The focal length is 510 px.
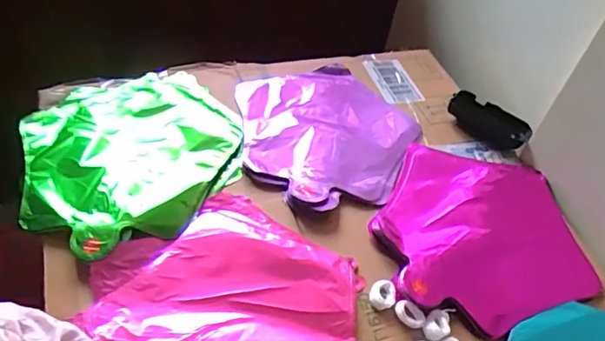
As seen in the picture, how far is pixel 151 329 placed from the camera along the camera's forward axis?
17.67 inches

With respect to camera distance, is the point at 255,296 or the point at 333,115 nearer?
the point at 255,296

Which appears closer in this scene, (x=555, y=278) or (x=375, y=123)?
(x=555, y=278)

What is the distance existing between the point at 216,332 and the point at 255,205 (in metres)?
0.160

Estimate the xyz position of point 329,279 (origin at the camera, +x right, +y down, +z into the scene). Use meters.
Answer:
(0.026, 0.108, 0.506)

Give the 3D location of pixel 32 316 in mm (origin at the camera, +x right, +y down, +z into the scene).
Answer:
(-183, 99, 345)

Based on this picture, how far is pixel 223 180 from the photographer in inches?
23.23

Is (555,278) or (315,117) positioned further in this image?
(315,117)

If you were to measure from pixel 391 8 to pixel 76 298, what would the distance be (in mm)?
877

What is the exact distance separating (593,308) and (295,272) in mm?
315

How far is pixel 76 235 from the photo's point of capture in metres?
0.501

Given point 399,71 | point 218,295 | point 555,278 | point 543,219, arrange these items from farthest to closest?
point 399,71
point 543,219
point 555,278
point 218,295

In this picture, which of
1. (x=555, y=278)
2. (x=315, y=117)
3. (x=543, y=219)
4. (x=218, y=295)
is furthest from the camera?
(x=315, y=117)

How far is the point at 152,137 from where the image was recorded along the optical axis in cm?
61.3

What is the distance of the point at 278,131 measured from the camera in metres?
0.653

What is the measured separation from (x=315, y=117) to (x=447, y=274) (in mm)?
264

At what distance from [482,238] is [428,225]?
61 millimetres

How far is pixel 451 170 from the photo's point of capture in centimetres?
63.7

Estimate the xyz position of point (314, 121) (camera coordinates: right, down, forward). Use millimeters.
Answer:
(15, -64, 668)

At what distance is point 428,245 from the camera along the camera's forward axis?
0.545 m

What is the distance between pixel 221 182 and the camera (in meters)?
0.587

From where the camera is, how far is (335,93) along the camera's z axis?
0.725 m

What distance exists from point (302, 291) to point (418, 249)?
5.39 inches
